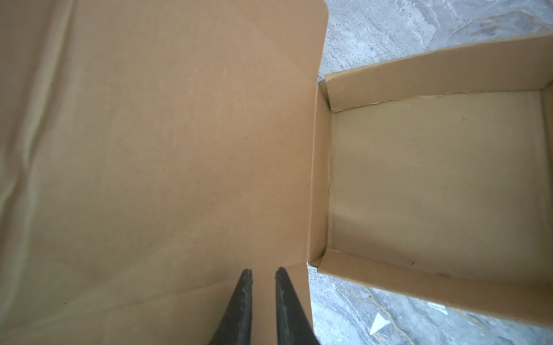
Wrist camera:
the box at pixel x=177, y=134 lateral displacement relative to the gripper (mm) = left by 37
Vertical direction from the gripper axis to the box at pixel x=177, y=134 in wrist view = up
camera range to the box at pixel x=177, y=134 (mm) = 80
